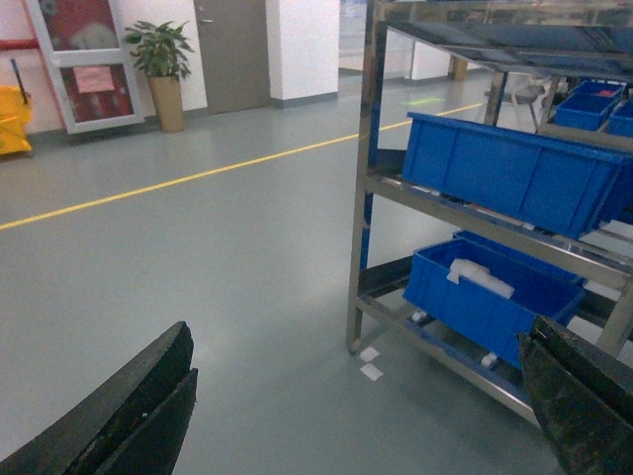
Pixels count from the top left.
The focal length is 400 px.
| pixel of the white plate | Not found |
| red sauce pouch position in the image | Not visible |
| depth gap the shelf at (361, 198) vs pixel (89, 414) | 105.4cm |
